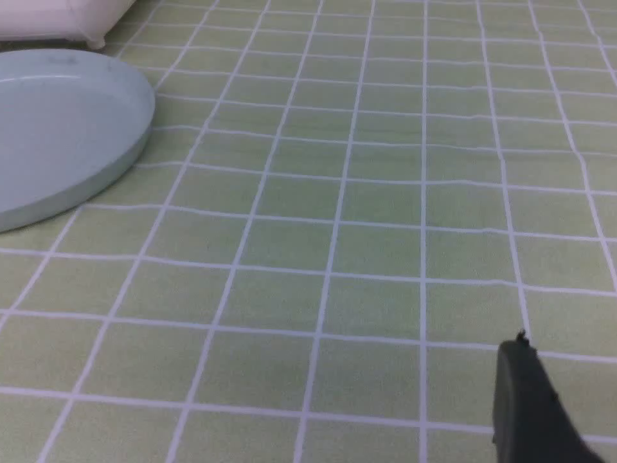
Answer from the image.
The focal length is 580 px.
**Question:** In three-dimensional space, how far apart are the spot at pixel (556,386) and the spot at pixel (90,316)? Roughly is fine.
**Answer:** about 211 mm

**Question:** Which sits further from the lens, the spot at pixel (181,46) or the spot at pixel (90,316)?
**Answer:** the spot at pixel (181,46)

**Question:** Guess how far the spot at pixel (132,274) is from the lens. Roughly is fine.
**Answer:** about 299 mm

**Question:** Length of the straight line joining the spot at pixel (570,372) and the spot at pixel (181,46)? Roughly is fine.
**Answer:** about 387 mm

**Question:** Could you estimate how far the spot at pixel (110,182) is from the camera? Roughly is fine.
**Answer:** about 349 mm

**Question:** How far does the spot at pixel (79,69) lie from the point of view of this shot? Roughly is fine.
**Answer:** about 438 mm

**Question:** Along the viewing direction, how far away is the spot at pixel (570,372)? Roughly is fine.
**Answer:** about 239 mm

